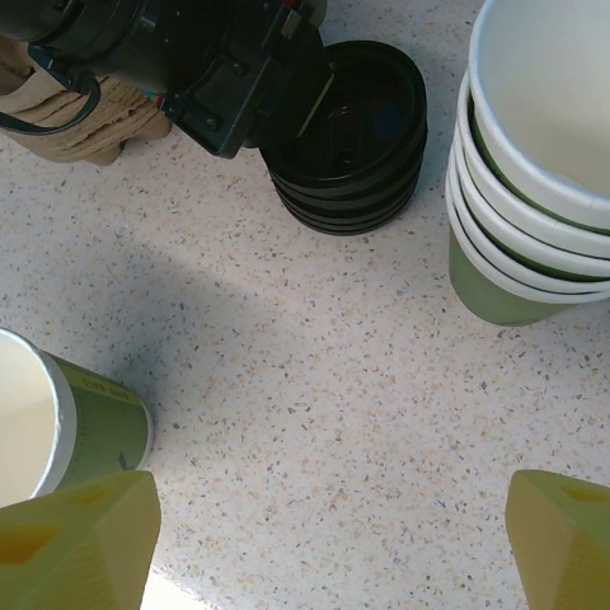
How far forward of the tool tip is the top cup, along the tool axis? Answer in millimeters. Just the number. 96
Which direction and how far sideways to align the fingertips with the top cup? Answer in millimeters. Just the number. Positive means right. +76
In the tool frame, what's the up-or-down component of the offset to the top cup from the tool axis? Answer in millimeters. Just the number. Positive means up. +69
